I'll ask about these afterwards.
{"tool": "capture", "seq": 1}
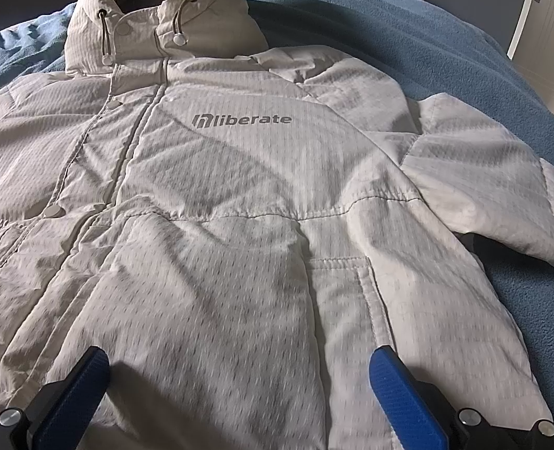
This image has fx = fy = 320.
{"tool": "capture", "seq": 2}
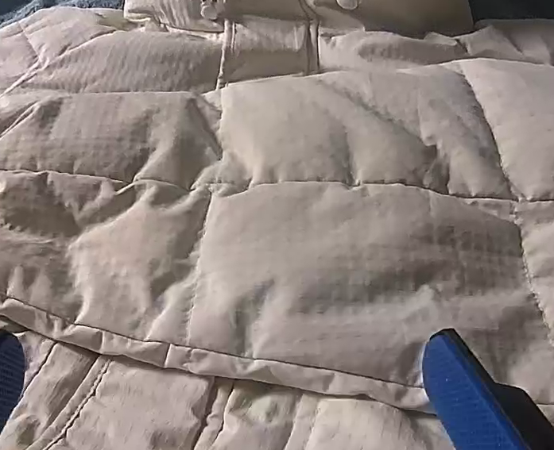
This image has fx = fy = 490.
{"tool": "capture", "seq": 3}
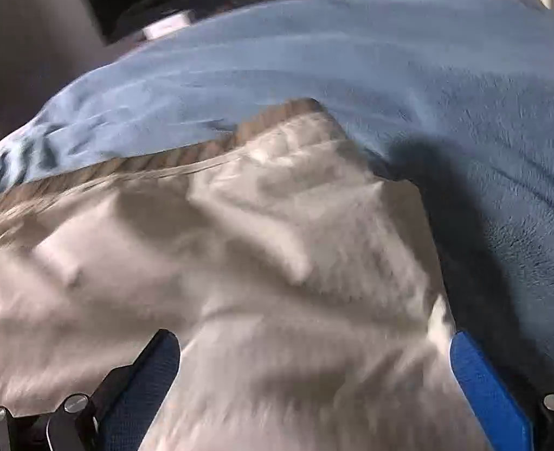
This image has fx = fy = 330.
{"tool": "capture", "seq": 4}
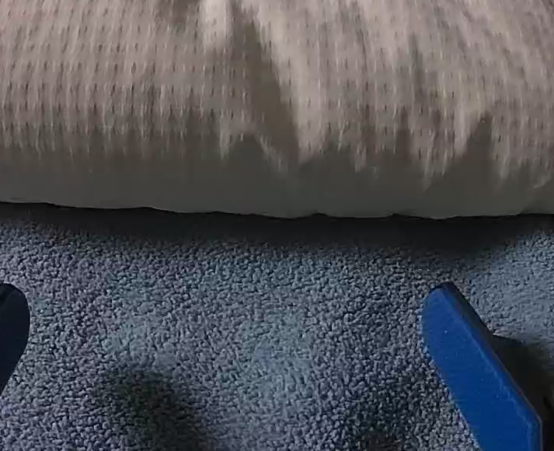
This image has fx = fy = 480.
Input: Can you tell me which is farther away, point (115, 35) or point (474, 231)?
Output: Point (474, 231).
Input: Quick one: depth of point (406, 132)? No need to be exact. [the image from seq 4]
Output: 13 cm.
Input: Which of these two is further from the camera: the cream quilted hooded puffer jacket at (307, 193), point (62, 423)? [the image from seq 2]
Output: The cream quilted hooded puffer jacket at (307, 193).
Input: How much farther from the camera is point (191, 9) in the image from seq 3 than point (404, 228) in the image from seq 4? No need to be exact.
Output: 98 cm.
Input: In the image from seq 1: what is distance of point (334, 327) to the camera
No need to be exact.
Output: 13 cm.
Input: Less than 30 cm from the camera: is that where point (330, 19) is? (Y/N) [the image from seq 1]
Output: N.
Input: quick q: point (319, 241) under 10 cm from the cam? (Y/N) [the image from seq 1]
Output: N.
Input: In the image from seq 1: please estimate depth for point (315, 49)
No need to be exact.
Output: 33 cm.
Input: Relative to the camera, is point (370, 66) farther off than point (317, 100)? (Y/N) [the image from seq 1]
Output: Y.
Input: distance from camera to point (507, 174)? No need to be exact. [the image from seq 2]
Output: 21 cm.
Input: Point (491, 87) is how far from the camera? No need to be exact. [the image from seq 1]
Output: 33 cm.
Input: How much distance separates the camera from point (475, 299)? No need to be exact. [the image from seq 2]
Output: 18 cm.
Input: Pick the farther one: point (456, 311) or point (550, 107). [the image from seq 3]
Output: Point (550, 107).
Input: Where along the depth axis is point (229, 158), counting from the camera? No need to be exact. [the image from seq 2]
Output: 24 cm.
